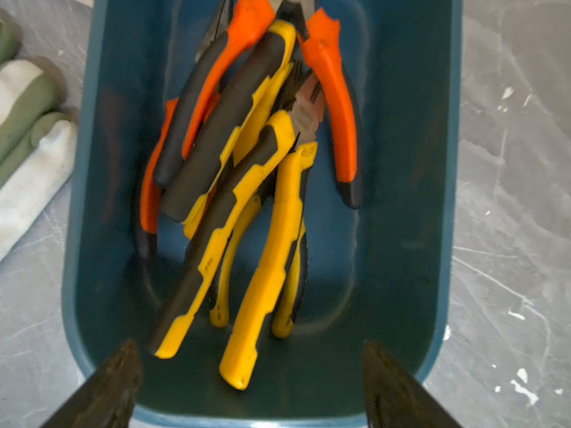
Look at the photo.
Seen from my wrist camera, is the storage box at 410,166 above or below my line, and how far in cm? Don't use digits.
Three centimetres up
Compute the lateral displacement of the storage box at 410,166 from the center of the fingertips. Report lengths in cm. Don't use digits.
Eight centimetres to the right
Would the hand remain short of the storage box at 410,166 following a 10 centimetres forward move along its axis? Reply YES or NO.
NO
